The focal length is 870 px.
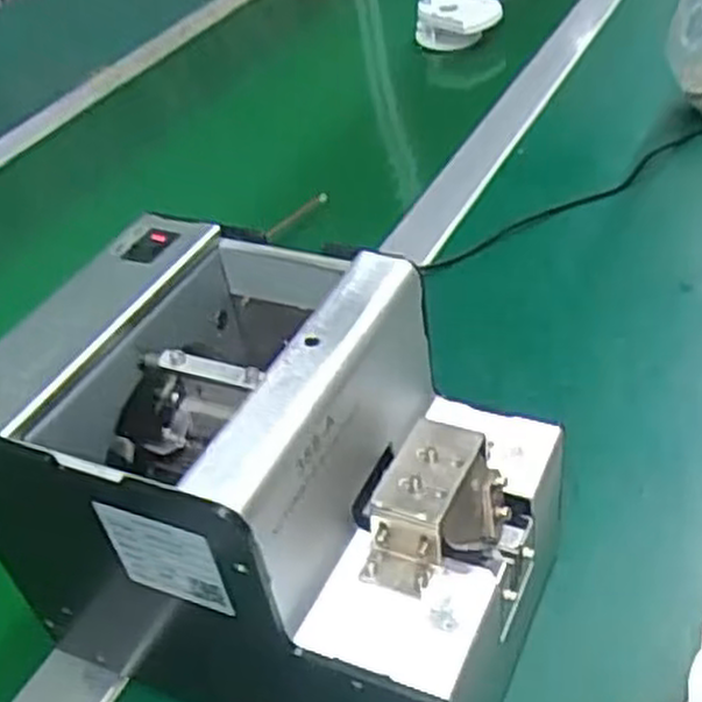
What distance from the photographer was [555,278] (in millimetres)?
552

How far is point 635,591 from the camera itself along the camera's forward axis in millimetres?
357

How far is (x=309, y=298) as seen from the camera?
1.123 ft

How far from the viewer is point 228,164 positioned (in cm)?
126.2

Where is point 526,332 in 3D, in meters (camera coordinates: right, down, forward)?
(0.105, -0.011, 0.515)

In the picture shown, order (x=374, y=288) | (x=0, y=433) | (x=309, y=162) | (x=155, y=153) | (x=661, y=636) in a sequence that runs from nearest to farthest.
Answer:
(x=0, y=433) → (x=374, y=288) → (x=661, y=636) → (x=155, y=153) → (x=309, y=162)

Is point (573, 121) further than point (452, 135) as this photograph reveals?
No

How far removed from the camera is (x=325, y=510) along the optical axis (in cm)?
31.4

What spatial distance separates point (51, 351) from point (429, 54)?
0.711 m

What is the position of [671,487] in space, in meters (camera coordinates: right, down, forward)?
(0.152, 0.065, 0.402)

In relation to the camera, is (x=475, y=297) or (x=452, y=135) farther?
(x=452, y=135)

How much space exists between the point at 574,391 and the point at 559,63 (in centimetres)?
47.5

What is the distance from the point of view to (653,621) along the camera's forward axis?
1.133ft

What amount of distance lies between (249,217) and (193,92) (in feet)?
0.886

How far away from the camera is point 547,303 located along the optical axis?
534 millimetres

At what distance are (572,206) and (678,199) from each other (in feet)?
0.239

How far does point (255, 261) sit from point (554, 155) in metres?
0.398

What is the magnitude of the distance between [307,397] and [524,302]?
29.5 cm

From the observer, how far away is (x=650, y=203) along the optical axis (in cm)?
59.9

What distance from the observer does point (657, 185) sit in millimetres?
612

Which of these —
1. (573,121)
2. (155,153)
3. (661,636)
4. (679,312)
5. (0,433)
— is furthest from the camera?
(155,153)

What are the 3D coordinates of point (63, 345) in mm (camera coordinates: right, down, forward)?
(-95, -1, 299)
